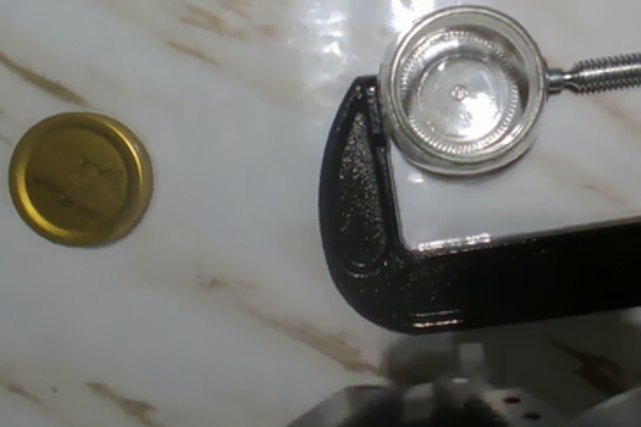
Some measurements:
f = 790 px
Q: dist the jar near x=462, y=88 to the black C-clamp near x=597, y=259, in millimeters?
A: About 116 mm.
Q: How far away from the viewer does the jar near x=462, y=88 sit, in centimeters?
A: About 42.5 cm.
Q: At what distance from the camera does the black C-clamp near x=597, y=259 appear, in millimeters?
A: About 421 mm.
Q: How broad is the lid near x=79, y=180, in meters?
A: About 0.075 m.
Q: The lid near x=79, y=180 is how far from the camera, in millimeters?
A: About 418 mm.
